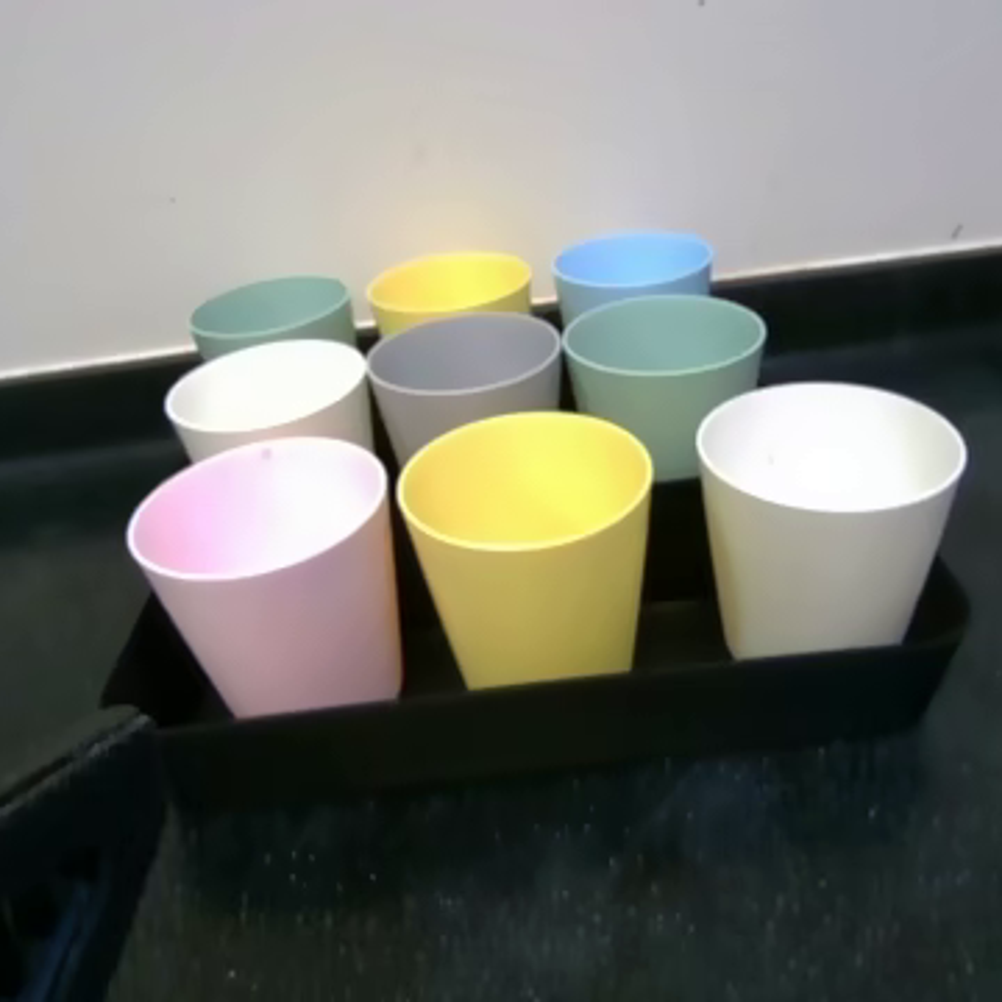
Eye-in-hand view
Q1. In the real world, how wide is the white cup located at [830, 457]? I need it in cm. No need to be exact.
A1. 7 cm

